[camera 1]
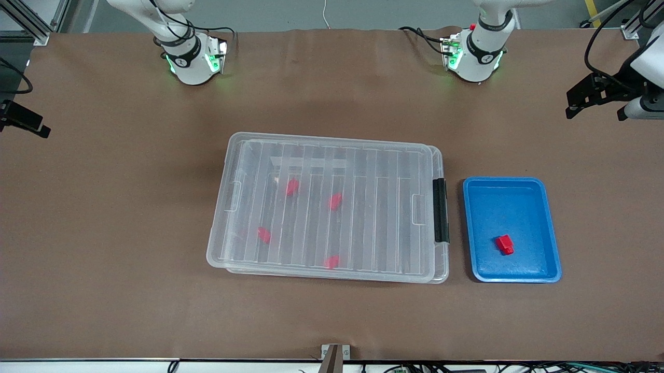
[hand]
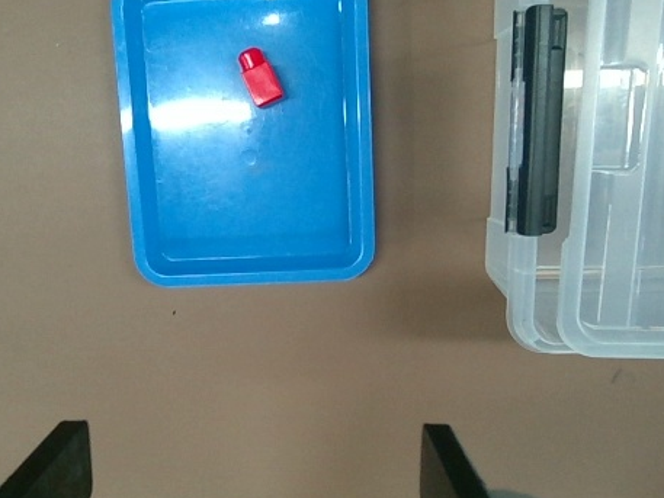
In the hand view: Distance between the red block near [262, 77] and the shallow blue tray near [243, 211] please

147mm

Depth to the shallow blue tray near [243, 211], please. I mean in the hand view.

631mm

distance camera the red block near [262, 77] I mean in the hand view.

580mm

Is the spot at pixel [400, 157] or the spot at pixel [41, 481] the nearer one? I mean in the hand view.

the spot at pixel [41, 481]

